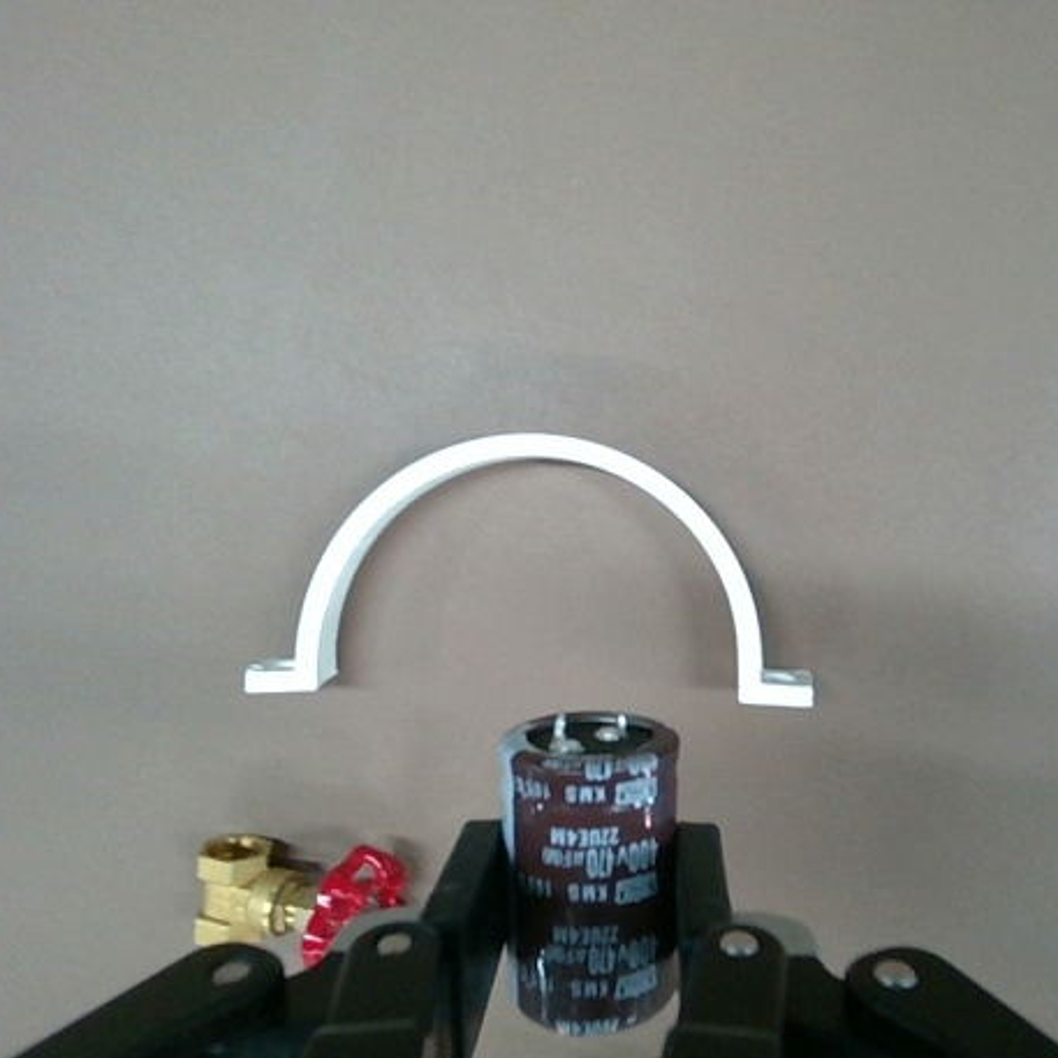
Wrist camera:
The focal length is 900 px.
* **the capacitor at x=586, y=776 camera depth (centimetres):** 13.7
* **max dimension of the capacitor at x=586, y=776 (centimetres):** 5.2
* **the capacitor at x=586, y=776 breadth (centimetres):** 2.5
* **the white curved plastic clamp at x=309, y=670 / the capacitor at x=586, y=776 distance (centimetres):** 20.4
